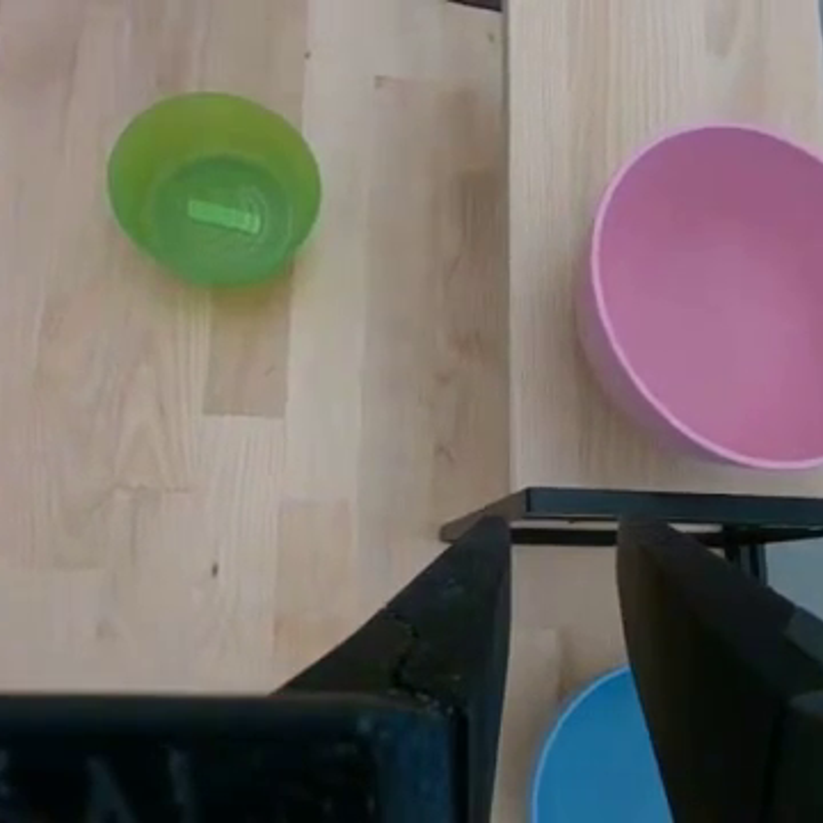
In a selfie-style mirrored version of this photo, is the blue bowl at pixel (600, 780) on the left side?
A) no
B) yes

B

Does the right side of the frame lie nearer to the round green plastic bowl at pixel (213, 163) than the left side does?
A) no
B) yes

A

